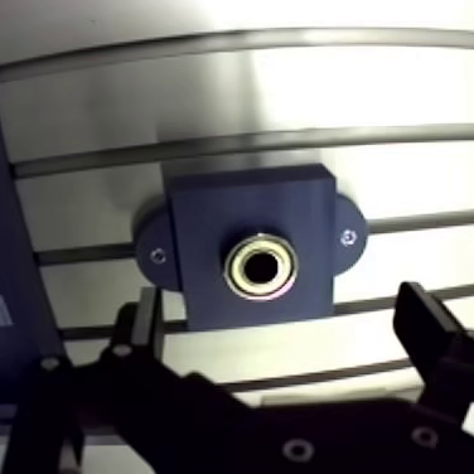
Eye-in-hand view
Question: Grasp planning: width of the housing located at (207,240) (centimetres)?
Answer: 7.6 centimetres

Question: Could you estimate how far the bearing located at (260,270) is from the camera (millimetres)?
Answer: 225 millimetres

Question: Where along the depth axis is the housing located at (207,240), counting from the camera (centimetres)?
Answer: 22.0 centimetres

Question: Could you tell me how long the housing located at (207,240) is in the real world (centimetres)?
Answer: 11.8 centimetres

